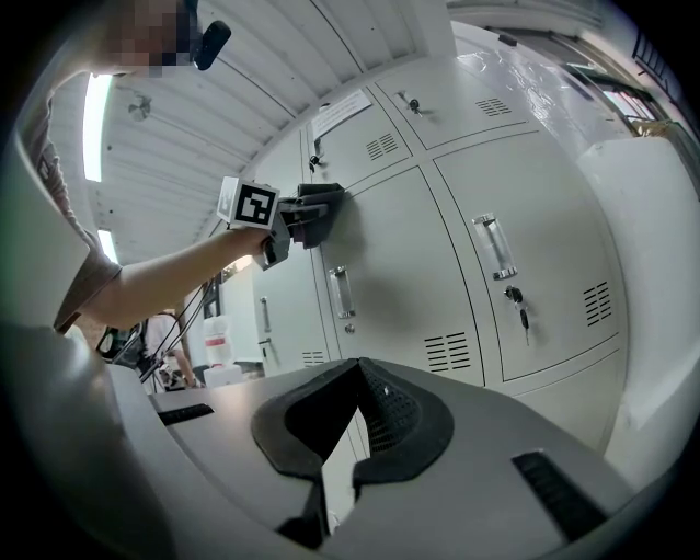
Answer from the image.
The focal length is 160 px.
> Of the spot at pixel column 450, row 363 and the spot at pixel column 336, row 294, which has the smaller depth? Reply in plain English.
The spot at pixel column 450, row 363 is closer.
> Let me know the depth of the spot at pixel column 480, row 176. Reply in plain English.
215mm from the camera.
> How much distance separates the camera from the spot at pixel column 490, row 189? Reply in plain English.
About 207mm from the camera.
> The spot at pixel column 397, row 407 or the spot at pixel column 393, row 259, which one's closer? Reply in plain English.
Closer: the spot at pixel column 397, row 407
